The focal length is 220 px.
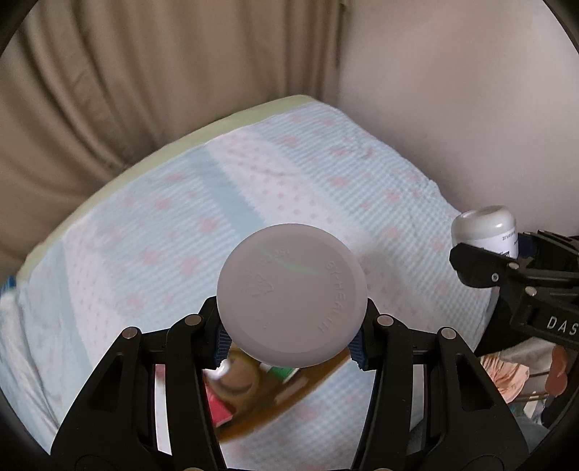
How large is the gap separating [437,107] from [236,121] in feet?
2.29

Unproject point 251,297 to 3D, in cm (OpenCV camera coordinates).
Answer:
(-1.2, 2.3, 6.6)

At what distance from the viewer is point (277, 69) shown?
705 millimetres

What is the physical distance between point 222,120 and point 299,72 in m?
0.41

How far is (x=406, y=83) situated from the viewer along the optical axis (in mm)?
595

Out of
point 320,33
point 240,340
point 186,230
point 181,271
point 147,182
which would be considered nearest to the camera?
point 240,340

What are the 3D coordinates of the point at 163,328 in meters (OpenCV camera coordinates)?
(-0.270, 0.224, 0.382)

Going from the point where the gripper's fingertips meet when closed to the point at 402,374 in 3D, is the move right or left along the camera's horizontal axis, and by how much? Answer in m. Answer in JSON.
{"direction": "right", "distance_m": 0.037}

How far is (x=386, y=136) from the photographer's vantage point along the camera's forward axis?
815 millimetres

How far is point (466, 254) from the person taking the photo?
4.23 inches

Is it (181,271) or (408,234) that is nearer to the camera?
(181,271)

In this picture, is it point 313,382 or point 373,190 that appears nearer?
point 313,382

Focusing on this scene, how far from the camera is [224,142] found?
633mm

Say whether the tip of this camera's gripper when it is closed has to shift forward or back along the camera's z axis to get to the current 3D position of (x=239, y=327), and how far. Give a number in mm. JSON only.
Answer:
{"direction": "back", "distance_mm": 64}

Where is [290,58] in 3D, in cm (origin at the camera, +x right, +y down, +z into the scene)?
(0.5, -65.0, 70.6)

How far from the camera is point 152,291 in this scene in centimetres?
41.8

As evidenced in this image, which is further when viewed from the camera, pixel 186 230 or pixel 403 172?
pixel 403 172

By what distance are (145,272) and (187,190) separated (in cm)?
24.4

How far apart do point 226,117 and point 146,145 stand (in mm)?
325

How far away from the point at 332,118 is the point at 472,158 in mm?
524

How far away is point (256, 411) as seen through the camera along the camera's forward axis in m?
0.28

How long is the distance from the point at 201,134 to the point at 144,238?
1.260ft

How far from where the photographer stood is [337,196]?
1.829 feet

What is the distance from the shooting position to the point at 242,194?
552mm

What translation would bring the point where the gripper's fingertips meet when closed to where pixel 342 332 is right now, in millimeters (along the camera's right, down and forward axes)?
(18, 1, -64)

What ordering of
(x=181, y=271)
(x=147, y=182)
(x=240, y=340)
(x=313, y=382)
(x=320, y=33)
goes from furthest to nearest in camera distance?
(x=320, y=33) → (x=147, y=182) → (x=181, y=271) → (x=313, y=382) → (x=240, y=340)

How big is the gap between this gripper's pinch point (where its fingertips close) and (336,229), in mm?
401
